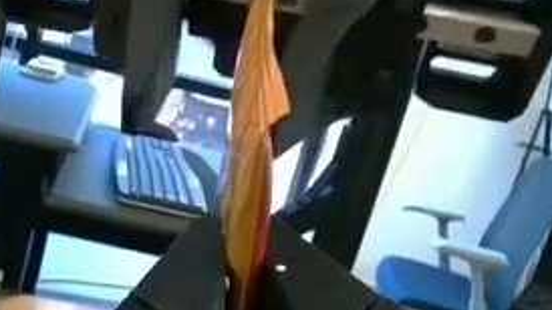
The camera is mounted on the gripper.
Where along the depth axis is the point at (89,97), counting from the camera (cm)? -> 121.0 cm.
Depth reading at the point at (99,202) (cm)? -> 89.8 cm.
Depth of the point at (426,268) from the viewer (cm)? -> 265.6 cm.
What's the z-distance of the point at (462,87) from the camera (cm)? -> 23.0 cm.
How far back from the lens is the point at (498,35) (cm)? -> 21.1 cm.
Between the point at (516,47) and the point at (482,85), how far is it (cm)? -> 1.9 cm.
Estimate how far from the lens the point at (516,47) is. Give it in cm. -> 21.3 cm.
